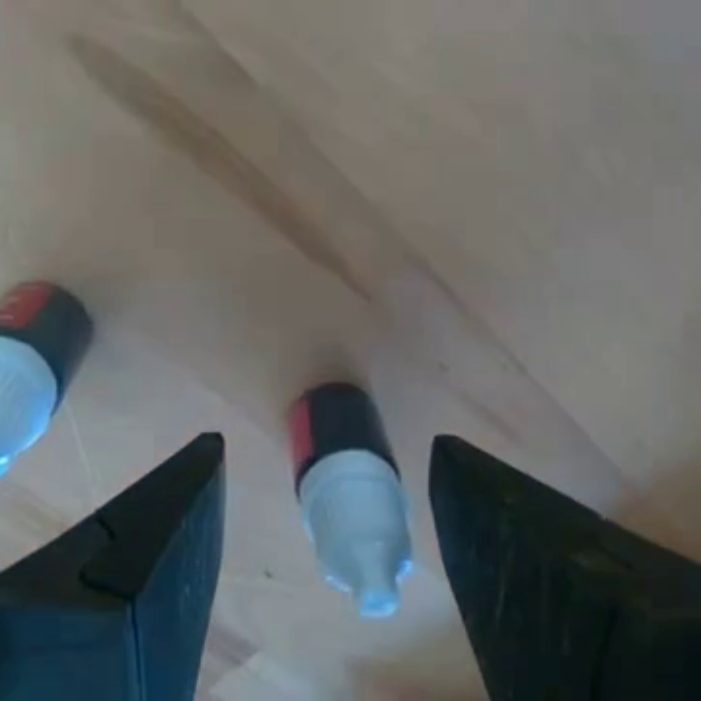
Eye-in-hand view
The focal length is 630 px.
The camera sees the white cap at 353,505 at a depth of 9.2 cm.
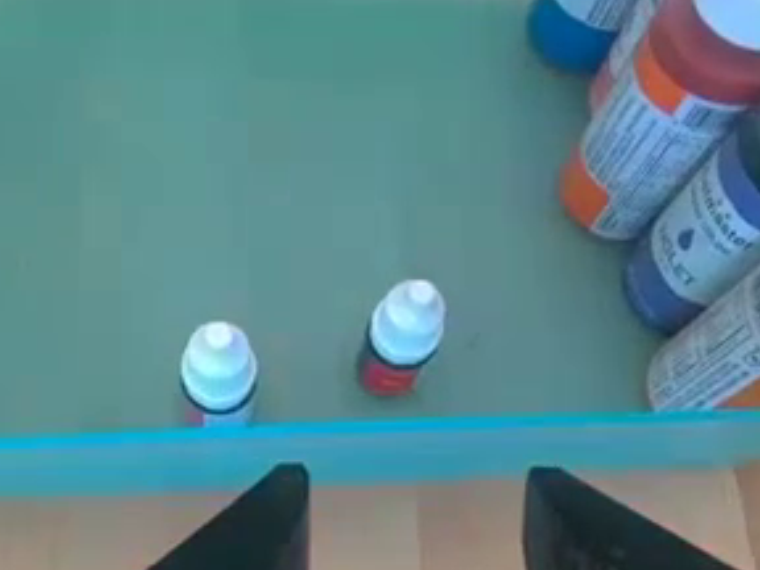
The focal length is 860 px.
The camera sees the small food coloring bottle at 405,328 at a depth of 20.5 cm.
